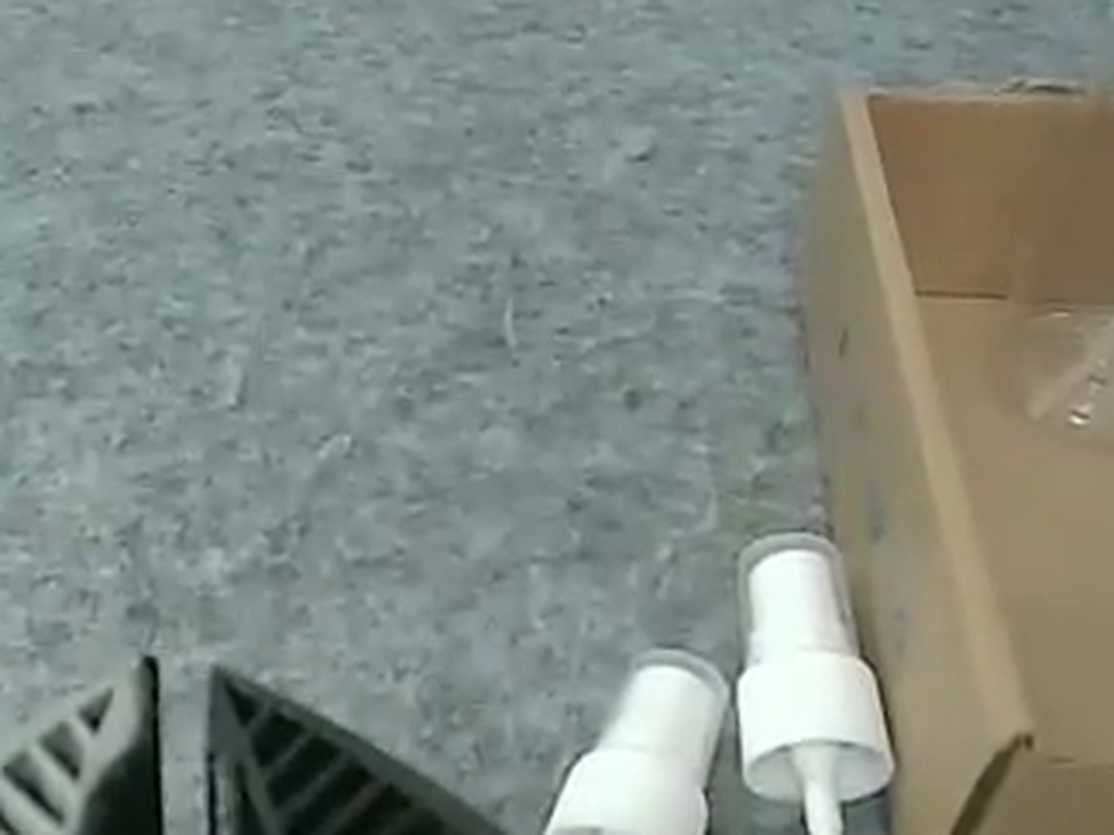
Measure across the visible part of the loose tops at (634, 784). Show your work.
True size ≈ 2.1 cm
Endpoints: (573, 769), (706, 802)
Size in pixels = √((706 − 573)² + (802 − 769)²) = 137 px
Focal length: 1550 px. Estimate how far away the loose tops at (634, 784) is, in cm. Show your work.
Depth = focal length × true size / size in pixels = 1550 × 2.1 / 137 = 23.8 cm
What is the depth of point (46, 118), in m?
0.414
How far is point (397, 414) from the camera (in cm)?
32.7
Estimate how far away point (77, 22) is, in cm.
45.0
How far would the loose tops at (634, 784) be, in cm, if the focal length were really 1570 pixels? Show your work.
Depth = focal length × true size / size in pixels = 1570 × 2.1 / 137 = 24.1 cm
